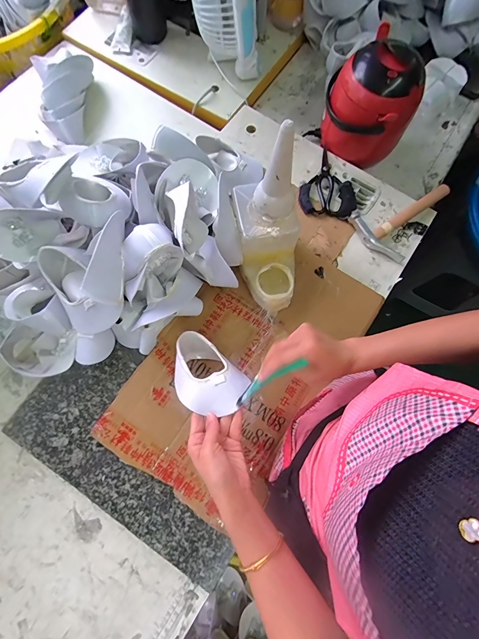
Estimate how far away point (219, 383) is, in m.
0.48
